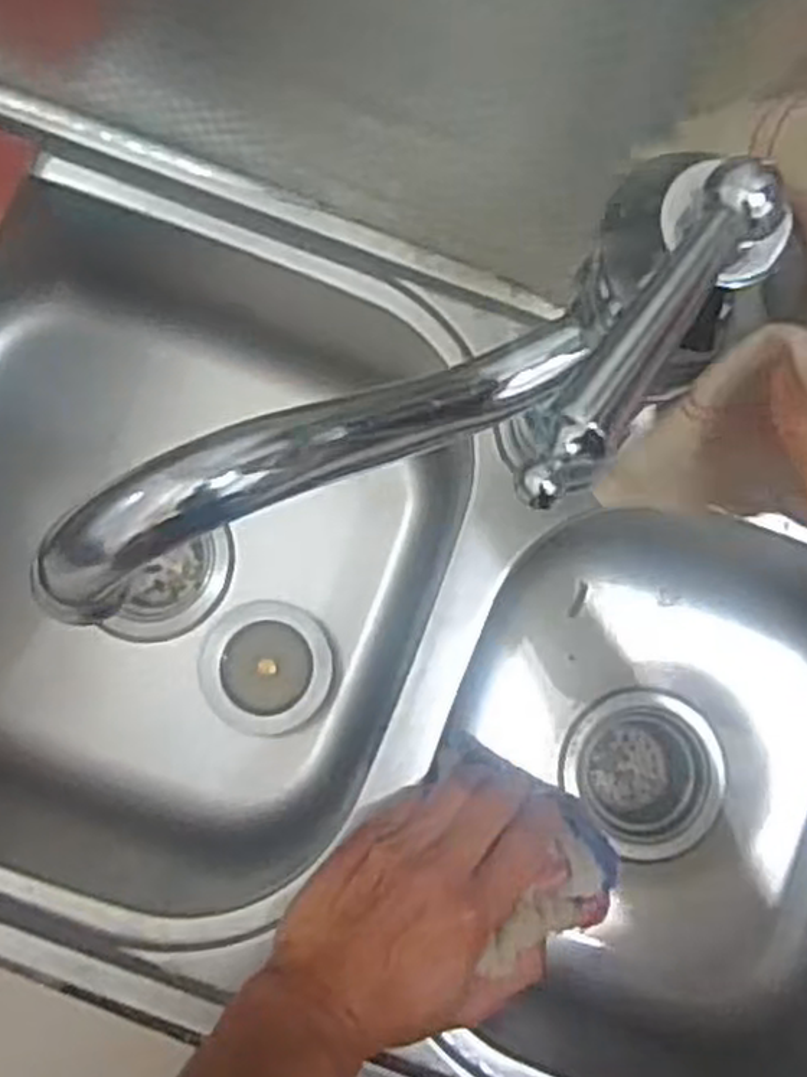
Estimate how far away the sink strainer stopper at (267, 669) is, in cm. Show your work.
Edge pixels: (199, 669), (337, 669)
Real size: about 9.2 cm
Apparent size = 337 - 199 = 138 px
Focal length: about 1020 px
Depth = focal length * real size / apparent size = 1020 * 9.2 / 138 = 68.0 cm
